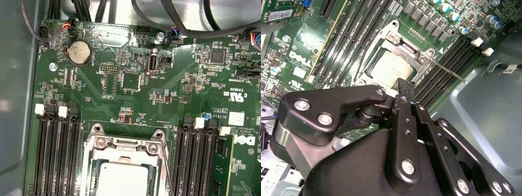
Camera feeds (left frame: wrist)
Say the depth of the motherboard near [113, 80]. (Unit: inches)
Looking through the camera, the motherboard near [113, 80] is about 8.6 in away.

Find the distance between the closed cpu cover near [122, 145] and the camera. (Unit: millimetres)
The estimated depth of the closed cpu cover near [122, 145] from the camera is 208 mm.

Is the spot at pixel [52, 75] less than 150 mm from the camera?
no

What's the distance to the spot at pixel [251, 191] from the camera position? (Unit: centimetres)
The camera sees the spot at pixel [251, 191] at a depth of 21.5 cm.

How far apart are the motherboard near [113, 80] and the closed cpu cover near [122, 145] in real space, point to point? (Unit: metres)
The distance from the motherboard near [113, 80] to the closed cpu cover near [122, 145] is 0.059 m.

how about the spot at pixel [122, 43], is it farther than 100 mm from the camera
yes

